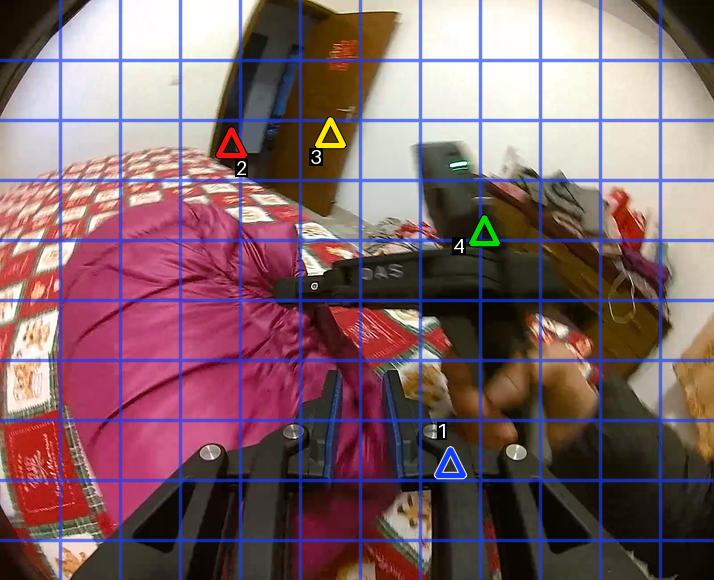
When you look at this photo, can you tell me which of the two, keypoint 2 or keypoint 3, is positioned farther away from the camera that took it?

Probably keypoint 2.

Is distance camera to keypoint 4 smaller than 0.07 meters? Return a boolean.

False

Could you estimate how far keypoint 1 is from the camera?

It's roughly 0.06 meters from the lens.

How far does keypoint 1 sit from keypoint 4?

Straight line: 0.13 meters.

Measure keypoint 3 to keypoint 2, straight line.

Close to 2.20 meters.

